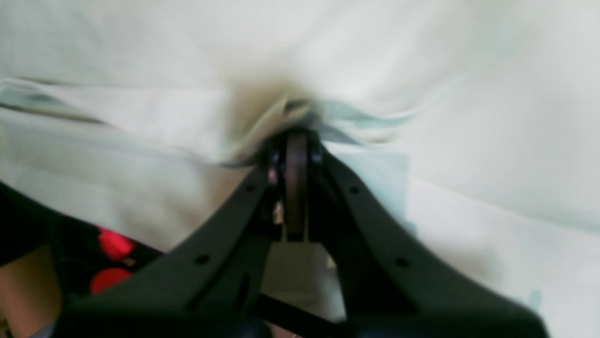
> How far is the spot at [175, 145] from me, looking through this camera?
14.3 centimeters
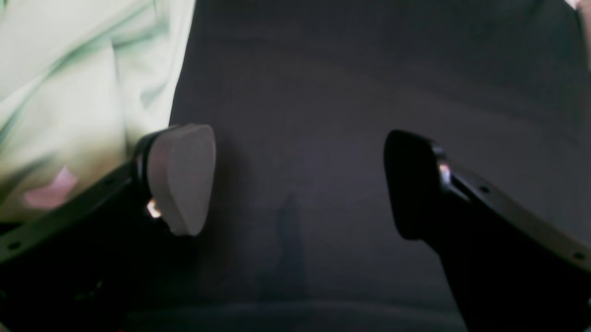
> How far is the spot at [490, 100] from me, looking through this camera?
29.0 centimeters
